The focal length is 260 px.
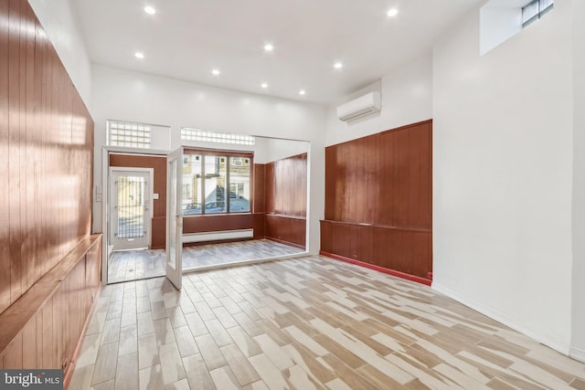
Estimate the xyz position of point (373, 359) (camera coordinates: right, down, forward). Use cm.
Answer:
(71, 144, 232)

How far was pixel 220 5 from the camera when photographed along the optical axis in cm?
315

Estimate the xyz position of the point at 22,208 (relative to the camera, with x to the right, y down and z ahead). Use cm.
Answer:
(-152, 8, 148)

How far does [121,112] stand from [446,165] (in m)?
5.25

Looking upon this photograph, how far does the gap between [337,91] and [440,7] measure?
2674 mm

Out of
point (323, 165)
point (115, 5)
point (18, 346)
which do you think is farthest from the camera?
point (323, 165)

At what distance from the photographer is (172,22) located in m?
3.42

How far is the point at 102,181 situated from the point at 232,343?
3.45 meters

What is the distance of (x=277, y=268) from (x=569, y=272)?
4.12 meters

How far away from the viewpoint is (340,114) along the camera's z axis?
18.9ft

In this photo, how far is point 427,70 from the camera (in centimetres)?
433

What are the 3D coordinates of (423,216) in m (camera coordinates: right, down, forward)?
(2.14, 0.34, 4.31)

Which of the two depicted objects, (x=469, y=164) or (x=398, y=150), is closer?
(x=469, y=164)

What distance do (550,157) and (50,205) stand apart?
4.43 meters

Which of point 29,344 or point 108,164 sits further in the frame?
point 108,164

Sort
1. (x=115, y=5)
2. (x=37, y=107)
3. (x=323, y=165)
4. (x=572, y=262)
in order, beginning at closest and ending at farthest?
(x=37, y=107) < (x=572, y=262) < (x=115, y=5) < (x=323, y=165)

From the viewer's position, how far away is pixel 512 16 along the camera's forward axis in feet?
10.9

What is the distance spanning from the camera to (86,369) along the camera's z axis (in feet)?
7.19

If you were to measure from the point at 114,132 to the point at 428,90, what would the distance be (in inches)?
289

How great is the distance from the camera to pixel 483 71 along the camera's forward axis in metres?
3.29

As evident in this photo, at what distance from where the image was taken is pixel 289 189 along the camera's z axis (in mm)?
7820

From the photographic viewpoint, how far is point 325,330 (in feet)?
9.27

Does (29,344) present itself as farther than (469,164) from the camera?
No
